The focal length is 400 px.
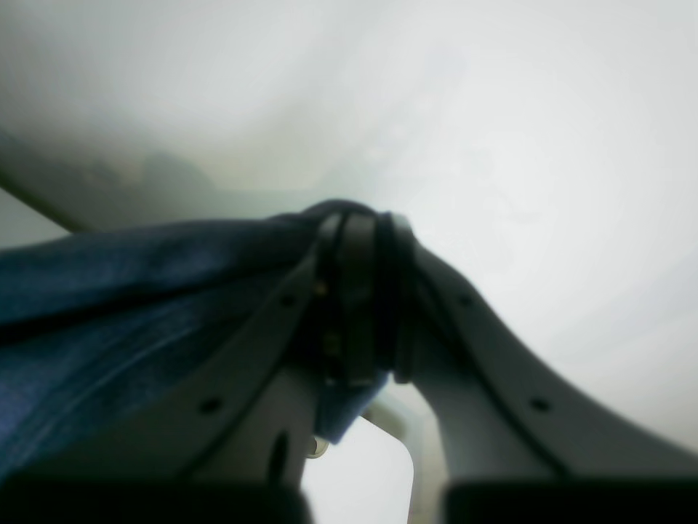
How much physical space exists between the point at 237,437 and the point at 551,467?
42 millimetres

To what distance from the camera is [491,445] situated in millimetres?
62

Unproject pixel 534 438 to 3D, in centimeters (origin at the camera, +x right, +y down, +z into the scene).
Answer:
(2.5, 2.3, 5.1)

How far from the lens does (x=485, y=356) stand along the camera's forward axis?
0.219 ft

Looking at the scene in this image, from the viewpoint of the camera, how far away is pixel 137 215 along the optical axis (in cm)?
67.0

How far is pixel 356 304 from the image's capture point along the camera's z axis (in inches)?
3.79

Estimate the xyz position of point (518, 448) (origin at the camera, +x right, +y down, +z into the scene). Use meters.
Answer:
(0.023, 0.026, 0.053)

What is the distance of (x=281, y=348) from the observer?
0.073 metres

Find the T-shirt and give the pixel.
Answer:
[59, 298]

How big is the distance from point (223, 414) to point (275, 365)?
13 millimetres

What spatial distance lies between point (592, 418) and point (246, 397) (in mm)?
51

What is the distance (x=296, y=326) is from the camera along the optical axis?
0.260 feet

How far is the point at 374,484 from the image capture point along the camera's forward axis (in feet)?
2.243

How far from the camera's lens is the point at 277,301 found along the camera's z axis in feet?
0.287
